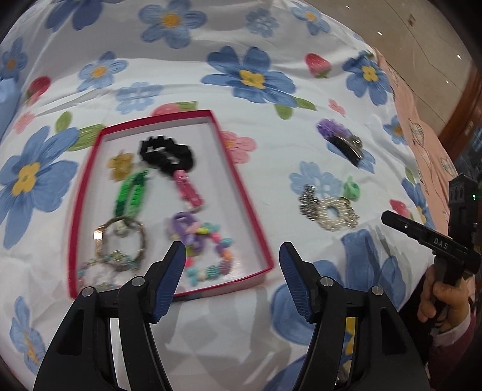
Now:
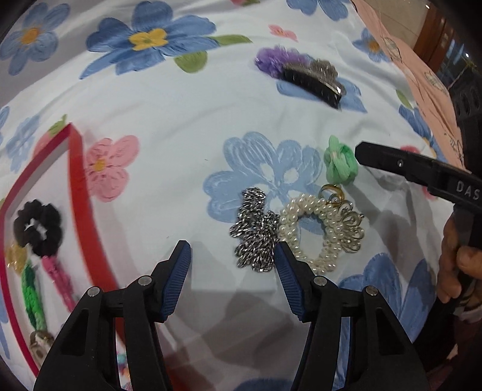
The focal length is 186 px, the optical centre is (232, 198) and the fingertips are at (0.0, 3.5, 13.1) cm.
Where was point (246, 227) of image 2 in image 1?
[305, 199]
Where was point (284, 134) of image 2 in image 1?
[327, 169]
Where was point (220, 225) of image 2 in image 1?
[294, 194]
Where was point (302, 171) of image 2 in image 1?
[332, 187]
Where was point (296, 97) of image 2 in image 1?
[336, 153]
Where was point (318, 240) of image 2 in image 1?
[335, 216]
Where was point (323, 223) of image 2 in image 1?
[338, 210]
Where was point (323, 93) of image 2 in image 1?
[350, 156]
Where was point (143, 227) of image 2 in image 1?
[258, 182]
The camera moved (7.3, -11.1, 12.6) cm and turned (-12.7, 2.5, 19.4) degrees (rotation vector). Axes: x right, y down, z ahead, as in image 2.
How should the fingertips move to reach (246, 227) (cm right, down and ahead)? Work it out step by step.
Same point in image 1: (305, 199)
Lens distortion: small
Without the rotation = (305, 199) rotated by (12.7, -2.5, -19.4) degrees = (288, 134)
Disparity in y = 134 - 227 = -93 px
Pixels from centre = 134 - 198 = -64 px
Depth = (focal length · move down - pixels from centre · move ahead) / disparity = (186 · (-11.1) - (-64) · 12.6) / (-93) = (-2064.6 - (-806.4)) / (-93) = -1258.2 / (-93) = 13.5 cm
Right of the camera = (x - centre x) · depth / focal length = (246 - 232) · 13.5 / 186 = 1.0 cm
Down from the camera = (y - centre y) · depth / focal length = (227 - 198) · 13.5 / 186 = 2.1 cm
From the fingertips = (right, down, depth) - fingertips = (1.0, 2.1, 13.5) - (0.0, 3.5, 13.1) = (1.0, -1.4, 0.4) cm
Is that point where the fingertips would close? maybe
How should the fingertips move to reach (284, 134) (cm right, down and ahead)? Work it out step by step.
Same point in image 1: (327, 169)
Lens distortion: too large to triangulate
Depth by eye ≈ 16.8 cm
Right of the camera ≈ 5.0 cm
Down from the camera ≈ -6.1 cm
From the fingertips = (right, down, depth) - fingertips = (5.0, -6.1, 16.8) - (0.0, 3.5, 13.1) = (5.0, -9.6, 3.7) cm
Is that point where the fingertips would close? no
